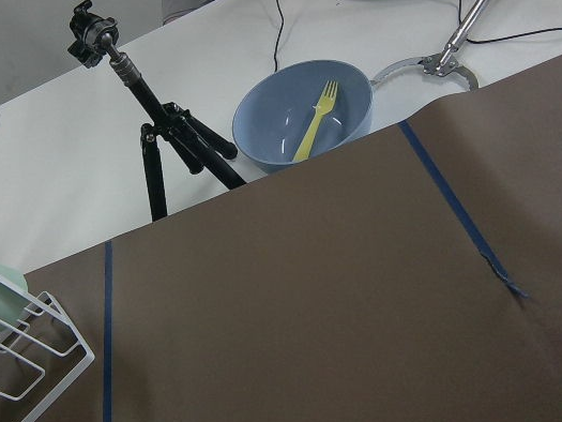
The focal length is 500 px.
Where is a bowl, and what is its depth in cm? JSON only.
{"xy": [272, 118], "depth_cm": 73.7}
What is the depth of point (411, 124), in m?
0.572
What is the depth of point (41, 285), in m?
0.648
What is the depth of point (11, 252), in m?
0.879
